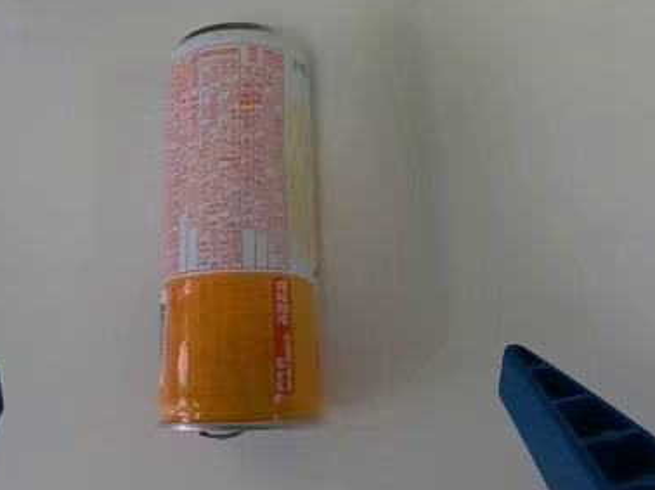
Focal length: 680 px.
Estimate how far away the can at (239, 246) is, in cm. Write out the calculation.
Physical size ≈ 13.0 cm
Edges: (239, 25), (239, 430)
Size in the image = 430 - 25 = 405 px
Distance from the camera = focal length * physical size / size in the image = 680 * 13.0 / 405 = 21.8 cm
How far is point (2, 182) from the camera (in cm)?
31.1
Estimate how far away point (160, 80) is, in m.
0.297
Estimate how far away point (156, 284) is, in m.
0.271
